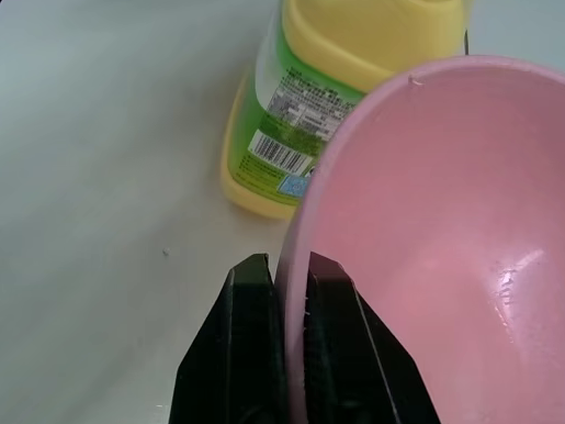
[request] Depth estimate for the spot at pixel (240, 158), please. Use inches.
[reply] 8.3in or so.
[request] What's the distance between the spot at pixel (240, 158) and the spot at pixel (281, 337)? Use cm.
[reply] My estimate is 14.9cm.
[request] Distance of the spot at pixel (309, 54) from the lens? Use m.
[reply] 0.147m or so.
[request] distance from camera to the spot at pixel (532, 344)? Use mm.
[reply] The spot at pixel (532, 344) sits about 143mm away.
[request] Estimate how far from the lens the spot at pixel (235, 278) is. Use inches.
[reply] Approximately 2.9in.
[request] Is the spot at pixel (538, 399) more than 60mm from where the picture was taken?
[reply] yes
